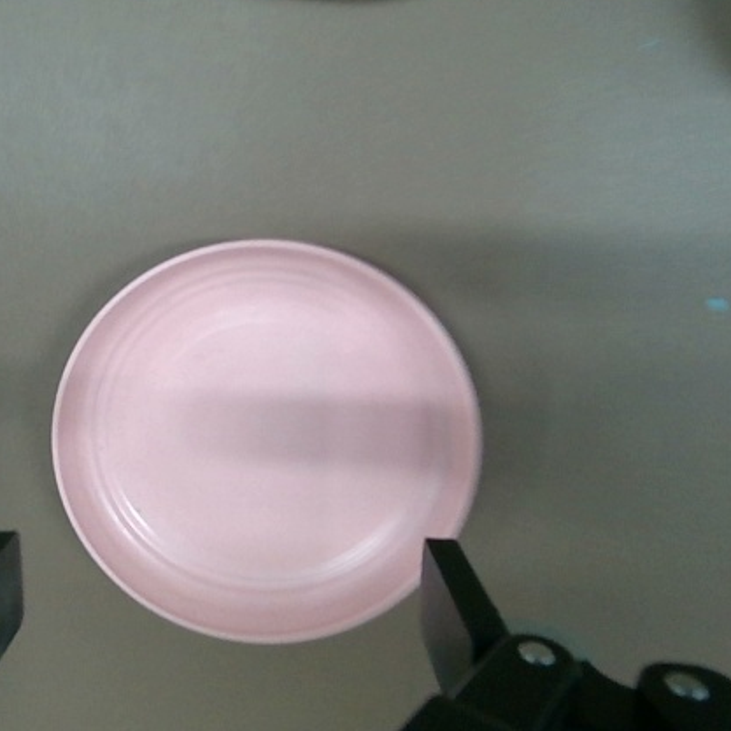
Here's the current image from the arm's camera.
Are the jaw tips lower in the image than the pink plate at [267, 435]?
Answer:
yes
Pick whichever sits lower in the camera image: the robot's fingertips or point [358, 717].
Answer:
point [358, 717]
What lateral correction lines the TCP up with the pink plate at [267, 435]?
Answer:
0.4 inches to the right
